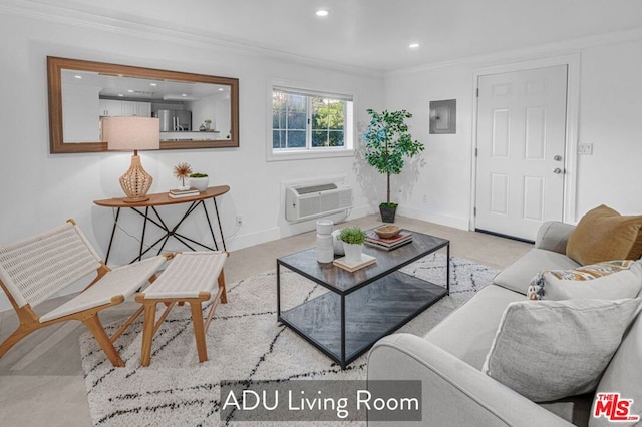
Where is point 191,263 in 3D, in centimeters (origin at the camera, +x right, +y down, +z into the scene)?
(-87, 33, 256)

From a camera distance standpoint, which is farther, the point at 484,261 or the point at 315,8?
the point at 484,261

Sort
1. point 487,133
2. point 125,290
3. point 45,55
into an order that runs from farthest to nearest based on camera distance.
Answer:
point 487,133 → point 45,55 → point 125,290

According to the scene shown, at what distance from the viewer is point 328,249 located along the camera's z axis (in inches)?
94.1

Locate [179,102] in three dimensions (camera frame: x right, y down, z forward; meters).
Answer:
(-1.35, -1.05, 3.63)

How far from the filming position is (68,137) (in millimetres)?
3051

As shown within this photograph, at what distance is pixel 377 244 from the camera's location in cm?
271

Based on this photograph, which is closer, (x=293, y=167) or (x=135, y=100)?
(x=135, y=100)

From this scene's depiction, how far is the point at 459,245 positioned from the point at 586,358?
3.45m

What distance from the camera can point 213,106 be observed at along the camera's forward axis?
12.7 ft

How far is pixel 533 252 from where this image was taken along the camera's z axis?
8.32ft

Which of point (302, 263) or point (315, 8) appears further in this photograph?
point (315, 8)

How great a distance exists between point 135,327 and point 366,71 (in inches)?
173

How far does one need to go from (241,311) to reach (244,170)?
1941mm

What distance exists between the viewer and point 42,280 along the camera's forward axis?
215 cm

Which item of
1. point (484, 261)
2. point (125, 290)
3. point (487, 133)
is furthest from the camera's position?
point (487, 133)

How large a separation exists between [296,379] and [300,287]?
1.18 m

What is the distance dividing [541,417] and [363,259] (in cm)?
153

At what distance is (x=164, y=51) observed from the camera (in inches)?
137

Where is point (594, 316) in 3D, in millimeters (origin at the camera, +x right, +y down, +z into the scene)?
(723, 272, 1011)

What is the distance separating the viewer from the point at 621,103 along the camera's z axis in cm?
370

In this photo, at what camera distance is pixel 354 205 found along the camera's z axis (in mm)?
5676

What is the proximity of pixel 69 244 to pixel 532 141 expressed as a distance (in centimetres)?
453
